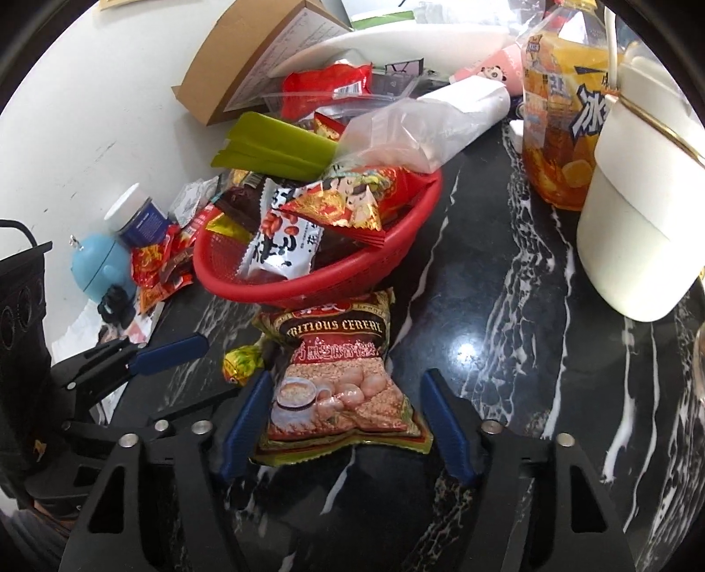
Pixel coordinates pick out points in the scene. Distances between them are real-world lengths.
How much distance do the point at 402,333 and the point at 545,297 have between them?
96mm

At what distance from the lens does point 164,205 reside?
36.0 cm

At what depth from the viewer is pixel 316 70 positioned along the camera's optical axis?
1.017ft

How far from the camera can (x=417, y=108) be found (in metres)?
0.12

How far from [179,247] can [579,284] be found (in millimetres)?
401

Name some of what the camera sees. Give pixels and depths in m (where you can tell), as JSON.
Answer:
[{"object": "yellow-wrapped lollipop", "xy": [240, 363], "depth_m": 0.149}, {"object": "cardboard box", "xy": [256, 66]}, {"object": "cereal packet", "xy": [339, 383], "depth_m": 0.100}, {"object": "blue toy", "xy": [97, 269]}, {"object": "red basket", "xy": [317, 286], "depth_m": 0.116}, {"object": "white kettle", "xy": [639, 220]}]

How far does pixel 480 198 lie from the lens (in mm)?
198

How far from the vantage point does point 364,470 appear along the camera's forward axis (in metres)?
0.12

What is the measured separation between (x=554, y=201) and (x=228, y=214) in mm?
250

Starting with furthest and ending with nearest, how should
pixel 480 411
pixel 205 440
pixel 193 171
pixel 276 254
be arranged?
pixel 193 171 > pixel 276 254 > pixel 480 411 > pixel 205 440

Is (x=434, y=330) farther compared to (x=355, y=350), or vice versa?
(x=434, y=330)

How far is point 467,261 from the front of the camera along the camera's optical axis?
0.556ft

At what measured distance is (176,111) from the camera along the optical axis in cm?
31.4

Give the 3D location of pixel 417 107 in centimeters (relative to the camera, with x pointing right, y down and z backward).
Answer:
(3.9, -10.8, -12.0)

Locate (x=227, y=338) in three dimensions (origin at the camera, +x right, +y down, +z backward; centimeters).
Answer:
(-9.4, 3.0, -19.6)

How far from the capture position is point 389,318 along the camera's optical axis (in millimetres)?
130

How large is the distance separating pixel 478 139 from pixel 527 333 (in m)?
0.25

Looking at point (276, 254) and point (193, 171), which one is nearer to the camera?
point (276, 254)
